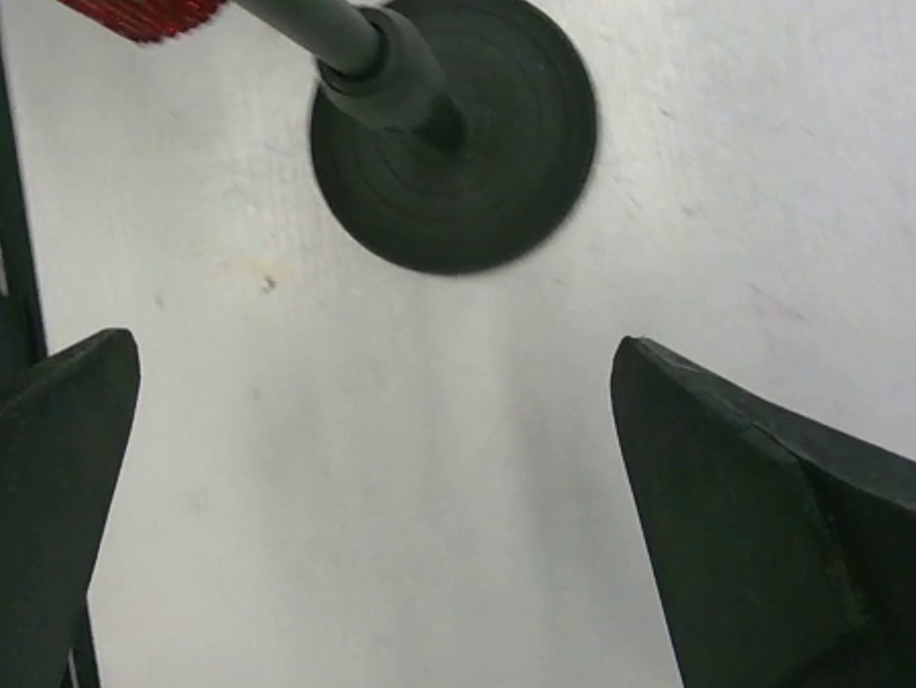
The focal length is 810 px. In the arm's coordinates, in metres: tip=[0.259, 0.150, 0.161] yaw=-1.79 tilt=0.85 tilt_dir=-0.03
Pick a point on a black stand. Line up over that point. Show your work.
Black stand: at (454, 115)
Going straight down, the gripper lands at: (468, 287)
Offset right in the image ≈ -0.003 m
Offset up in the image ≈ 0.063 m
Image right, in the arm's axes = (cos(yaw), sin(yaw)) = (cos(-1.79), sin(-1.79)) = (-0.217, -0.976)
Image up, in the arm's axes = (-sin(yaw), cos(yaw)) = (0.976, -0.217)
Move = offset right × image right + offset up × image up = -0.003 × (-0.217, -0.976) + 0.063 × (0.976, -0.217) = (0.062, -0.011) m
Target = tip + move = (0.259, 0.150) + (0.062, -0.011) = (0.321, 0.139) m
Distance to move = √(0.062² + (-0.011)²) = 0.063 m
Lined up to begin with (within 0.02 m)? 0.063 ≥ 0.02, so no
